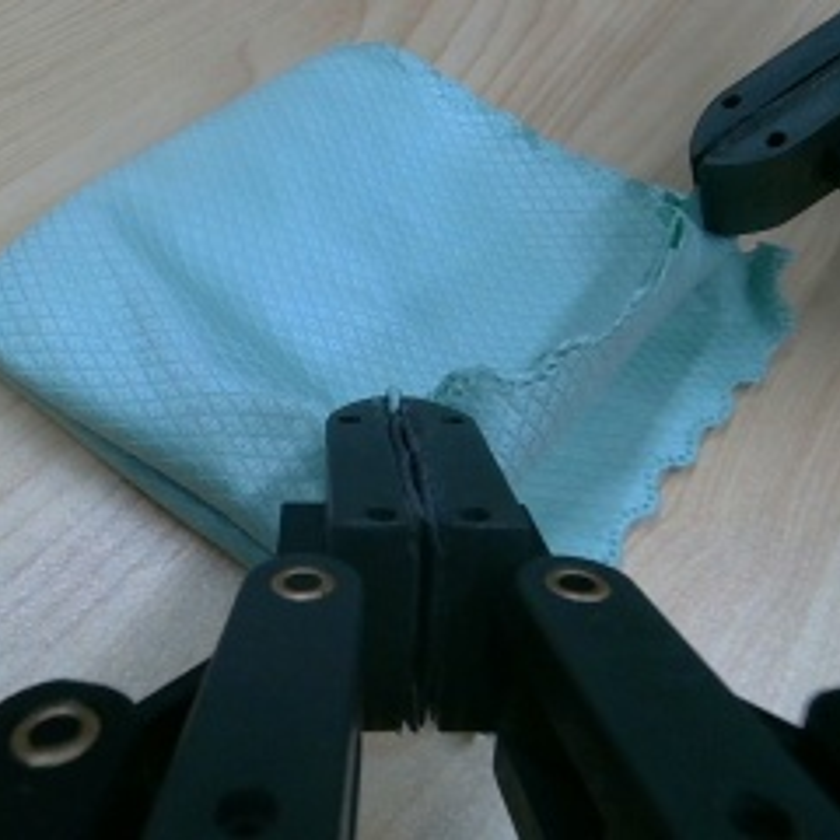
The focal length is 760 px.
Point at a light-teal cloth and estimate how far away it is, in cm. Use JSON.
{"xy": [358, 243], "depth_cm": 15.0}
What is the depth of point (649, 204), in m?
0.15
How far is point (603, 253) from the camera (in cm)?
14.7
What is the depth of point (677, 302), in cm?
13.6
